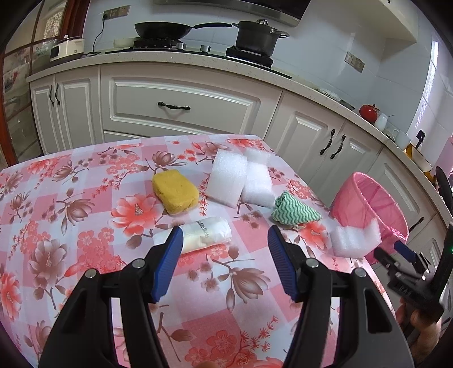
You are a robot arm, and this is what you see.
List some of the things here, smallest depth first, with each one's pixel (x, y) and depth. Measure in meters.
- white plastic roll: [203, 233], 0.193 m
- yellow sponge: [177, 194], 0.229 m
- white foam block: [351, 242], 0.237 m
- white foam block: [227, 179], 0.247 m
- green striped cloth: [287, 210], 0.249 m
- white foam block: [257, 190], 0.283 m
- white foam block: [253, 155], 0.311 m

